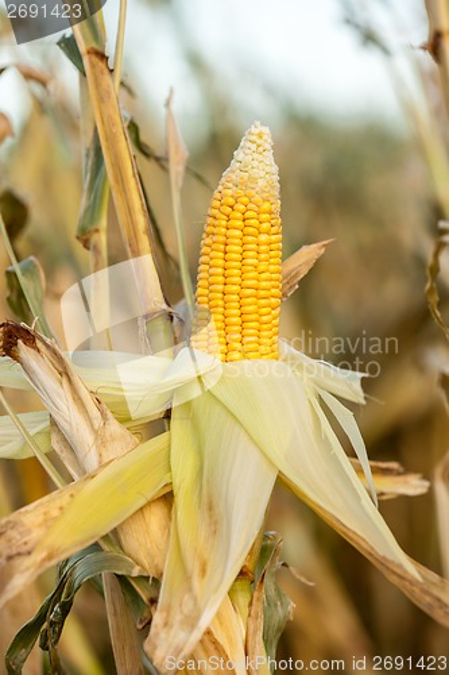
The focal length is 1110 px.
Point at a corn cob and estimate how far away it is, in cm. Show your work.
Position in the image: (243, 257)
Endpoints: (232, 359), (256, 122)
Apparent span = sqrt((256 - 232)^2 + (359 - 122)^2) = 238 px
Physical span: about 13.1 cm
Distance = focal length * physical span / apparent span = 1110 * 13.1 / 238 = 61.1 cm
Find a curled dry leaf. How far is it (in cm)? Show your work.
Position in the image: (393, 479)
Endpoints: (351, 463), (428, 489)
Apparent span = sqrt((428 - 351)^2 + (489 - 463)^2) = 81 px
Physical span: about 5.1 cm
Distance = focal length * physical span / apparent span = 1110 * 5.1 / 81 = 69.9 cm
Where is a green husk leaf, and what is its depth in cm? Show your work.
Position in the image: (208, 521)
Endpoints: (181, 656), (227, 411)
Apparent span = sqrt((227 - 181)^2 + (656 - 411)^2) = 249 px
Physical span: about 12.5 cm
Distance = focal length * physical span / apparent span = 1110 * 12.5 / 249 = 55.7 cm
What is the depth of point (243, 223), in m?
0.607
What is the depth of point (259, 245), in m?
0.608
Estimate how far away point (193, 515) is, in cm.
56.4
